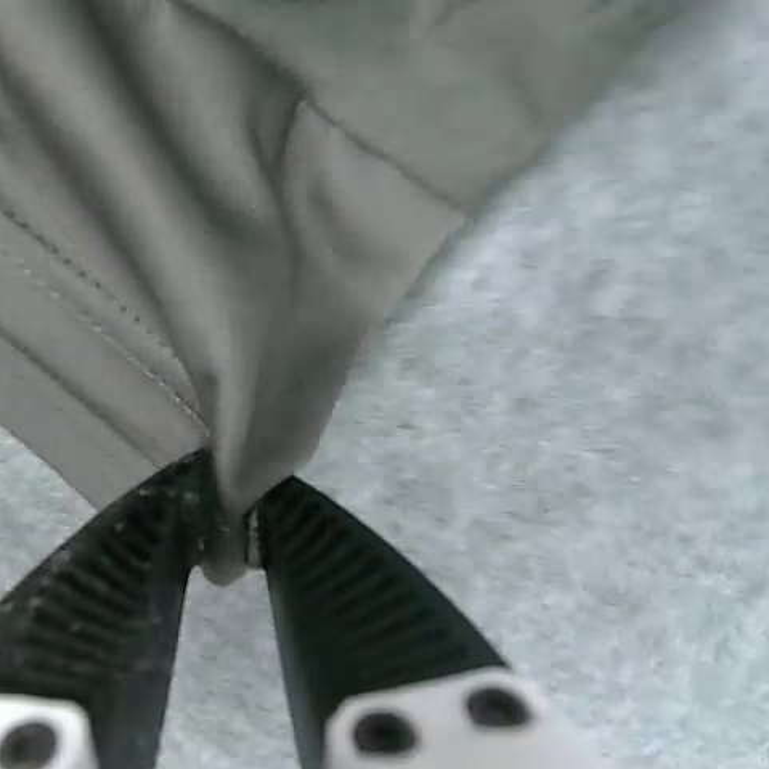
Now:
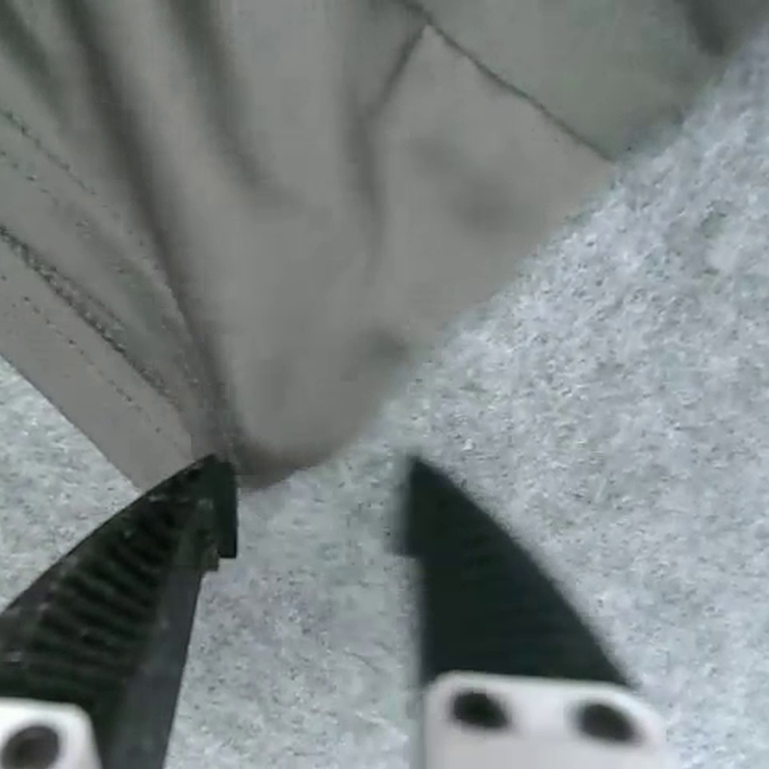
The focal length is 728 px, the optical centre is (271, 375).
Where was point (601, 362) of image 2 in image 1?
[518, 398]
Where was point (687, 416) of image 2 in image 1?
[601, 440]
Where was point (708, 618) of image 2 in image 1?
[646, 616]
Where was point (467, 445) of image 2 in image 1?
[408, 475]
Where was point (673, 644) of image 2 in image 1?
[617, 641]
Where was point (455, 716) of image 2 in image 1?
on the gripper
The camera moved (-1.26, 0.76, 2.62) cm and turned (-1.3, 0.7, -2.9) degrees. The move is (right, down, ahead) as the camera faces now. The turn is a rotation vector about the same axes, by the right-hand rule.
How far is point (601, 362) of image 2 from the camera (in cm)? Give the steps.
Match in image 1: (518, 398)
Lens distortion: small
Without the rotation = (518, 398) rotated by (1.3, -0.7, 2.9) degrees = (507, 394)
Shift in x = 507 - 601 = -94 px
Pixels from centre = 507 - 271 = 236 px
Depth = (focal length · move right - pixels from centre · move ahead) / shift = (728 · (-1.26) - 236 · 2.62) / (-94) = (-917.28 - 618.32) / (-94) = -1535.6 / (-94) = 16.3 cm
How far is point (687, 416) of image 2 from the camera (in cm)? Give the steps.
Match in image 1: (601, 440)
Lens distortion: small
Without the rotation = (601, 440) rotated by (1.3, -0.7, 2.9) degrees = (586, 439)
Shift in x = 586 - 687 = -101 px
Pixels from centre = 586 - 271 = 315 px
Depth = (focal length · move right - pixels from centre · move ahead) / shift = (728 · (-1.26) - 315 · 2.62) / (-101) = (-917.28 - 825.3) / (-101) = -1742.58 / (-101) = 17.3 cm
